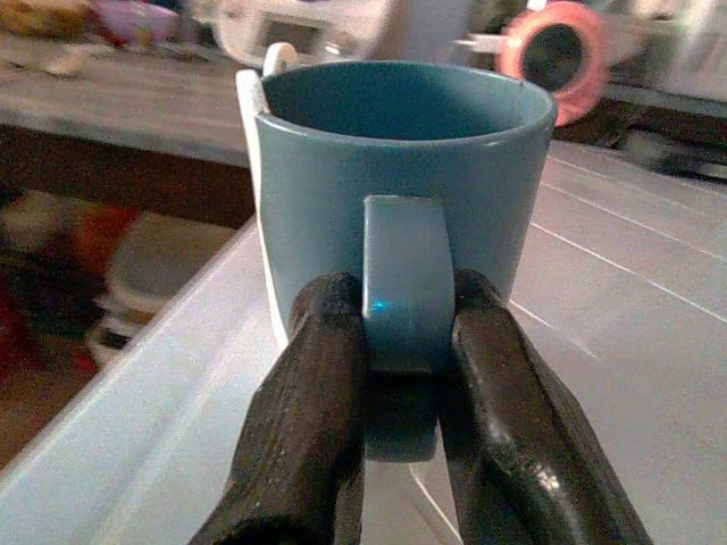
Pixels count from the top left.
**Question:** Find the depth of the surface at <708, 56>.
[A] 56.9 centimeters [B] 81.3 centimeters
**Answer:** [A]

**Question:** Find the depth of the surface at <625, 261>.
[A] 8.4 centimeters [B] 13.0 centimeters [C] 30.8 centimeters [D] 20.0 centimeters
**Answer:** [C]

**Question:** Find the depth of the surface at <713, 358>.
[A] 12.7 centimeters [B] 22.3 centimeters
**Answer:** [B]

